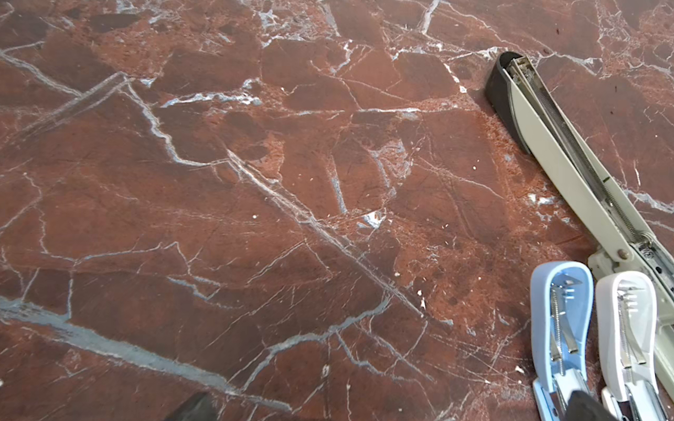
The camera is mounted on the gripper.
Question: How far is point (x=450, y=21) from me, looking through this camera? Use inches.
Answer: about 10.9 in

Question: Report the depth value at point (x=473, y=314). Use inches.
Answer: about 7.3 in

Question: What's the range from the camera to point (x=409, y=400)? Use inches.
Answer: about 6.7 in

Question: Out of point (x=0, y=322) and point (x=61, y=183), which one is the farther away?
Answer: point (x=61, y=183)

Question: What's the depth of point (x=522, y=205) in this frame? Use inches.
Answer: about 8.5 in

Question: Report the depth value at point (x=215, y=170). Use inches.
Answer: about 8.3 in

